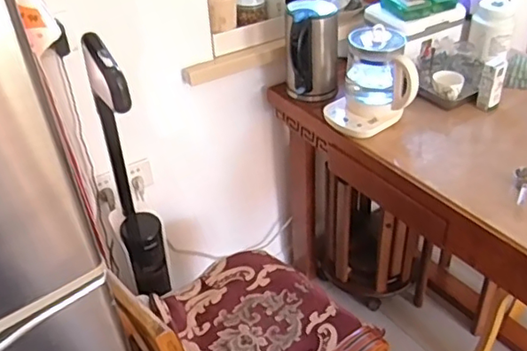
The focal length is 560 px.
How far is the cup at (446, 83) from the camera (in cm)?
158.0
